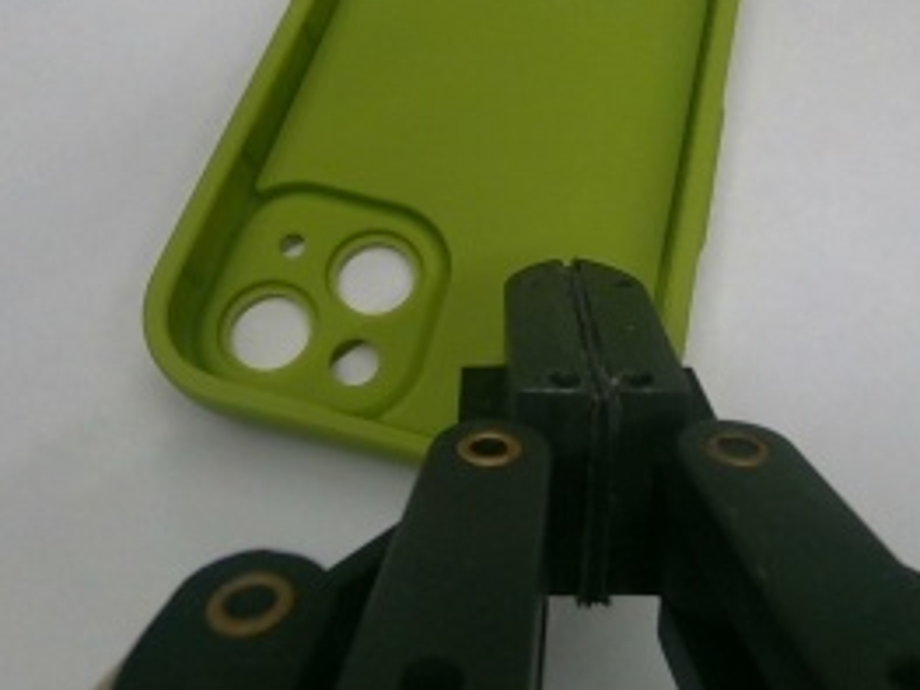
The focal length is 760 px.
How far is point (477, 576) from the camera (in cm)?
5.4
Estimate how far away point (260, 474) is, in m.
0.111
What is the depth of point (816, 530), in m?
0.059
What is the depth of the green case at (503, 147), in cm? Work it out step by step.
Physical size: about 8.2 cm
Endpoints: (241, 106), (710, 180)
Size in the image = sqrt((710 - 241)^2 + (180 - 106)^2) = 475 px
Depth = focal length * physical size / size in the image = 760 * 8.2 / 475 = 13.1 cm
